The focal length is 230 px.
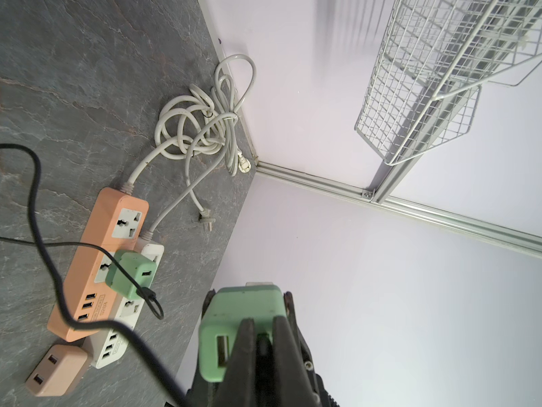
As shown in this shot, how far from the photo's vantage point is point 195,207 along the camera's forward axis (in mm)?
459

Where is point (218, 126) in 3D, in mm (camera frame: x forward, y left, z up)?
(421, 99, 135)

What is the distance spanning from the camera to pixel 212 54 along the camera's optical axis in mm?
385

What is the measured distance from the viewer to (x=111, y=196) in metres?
0.25

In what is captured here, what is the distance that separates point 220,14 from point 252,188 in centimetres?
48.8

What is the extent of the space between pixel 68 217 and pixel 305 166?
615 millimetres

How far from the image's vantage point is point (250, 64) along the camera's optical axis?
1.470 ft

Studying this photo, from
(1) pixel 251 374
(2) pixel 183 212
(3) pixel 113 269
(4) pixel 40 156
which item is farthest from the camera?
(2) pixel 183 212

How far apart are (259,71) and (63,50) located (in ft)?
1.12

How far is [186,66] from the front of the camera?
335 mm

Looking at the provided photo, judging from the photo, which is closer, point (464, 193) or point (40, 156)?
point (40, 156)

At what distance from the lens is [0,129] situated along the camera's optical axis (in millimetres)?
162

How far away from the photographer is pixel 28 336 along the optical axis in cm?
22.1

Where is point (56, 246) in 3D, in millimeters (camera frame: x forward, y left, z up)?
(222, 223, -41)

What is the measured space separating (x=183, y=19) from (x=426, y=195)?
0.68 metres

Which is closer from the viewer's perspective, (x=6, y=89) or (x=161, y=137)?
(x=6, y=89)

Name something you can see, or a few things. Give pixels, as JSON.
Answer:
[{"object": "thin black charging cable", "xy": [32, 197]}]

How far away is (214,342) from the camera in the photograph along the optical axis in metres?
0.09
